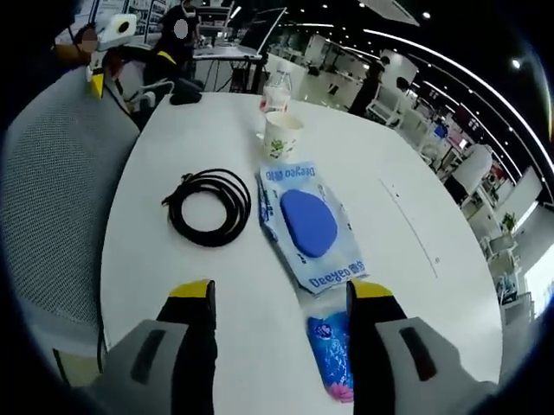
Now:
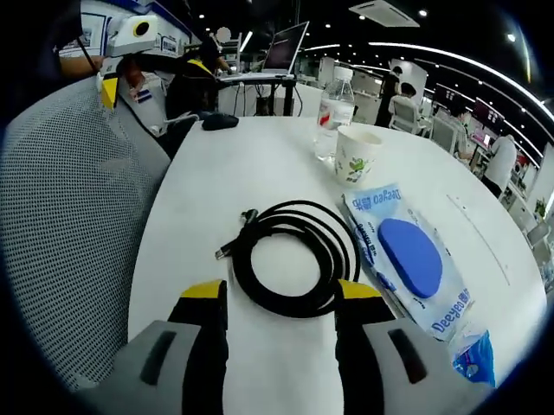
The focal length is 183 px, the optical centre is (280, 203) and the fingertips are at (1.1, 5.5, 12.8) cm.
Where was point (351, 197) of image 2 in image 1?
[265, 169]
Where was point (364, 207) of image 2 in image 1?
[276, 179]
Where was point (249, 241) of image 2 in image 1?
[182, 195]
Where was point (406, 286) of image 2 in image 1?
[293, 243]
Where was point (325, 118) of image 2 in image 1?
[264, 103]
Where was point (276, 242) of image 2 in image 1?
[200, 197]
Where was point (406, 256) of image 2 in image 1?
[300, 220]
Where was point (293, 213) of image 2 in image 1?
[216, 178]
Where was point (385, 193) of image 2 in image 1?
[298, 169]
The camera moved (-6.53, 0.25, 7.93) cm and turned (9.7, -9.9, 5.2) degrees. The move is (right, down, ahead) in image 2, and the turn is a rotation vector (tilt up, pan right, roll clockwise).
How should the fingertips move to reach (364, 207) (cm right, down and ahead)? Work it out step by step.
In image 1: (276, 179)
Lens distortion: too large to triangulate
Depth: about 22.1 cm
Right of the camera: about 10.9 cm
Down from the camera: about 0.5 cm
Offset = (right, down, depth) - fingertips = (10.9, 0.5, 22.1) - (1.1, 5.5, 12.8) = (9.8, -5.0, 9.3) cm
Between the fingers? no
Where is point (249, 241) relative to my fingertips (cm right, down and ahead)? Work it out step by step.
In image 1: (182, 195)
Lens distortion: too large to triangulate
Depth: about 16.6 cm
Right of the camera = (x - centre x) * depth / focal length = (249 - 280) * 16.6 / 183 = -2.8 cm
Down from the camera = (y - centre y) * depth / focal length = (241 - 203) * 16.6 / 183 = 3.4 cm
Offset = (right, down, depth) - fingertips = (-2.8, 3.4, 16.6) - (1.1, 5.5, 12.8) = (-3.9, -2.1, 3.8) cm
Between the fingers? no
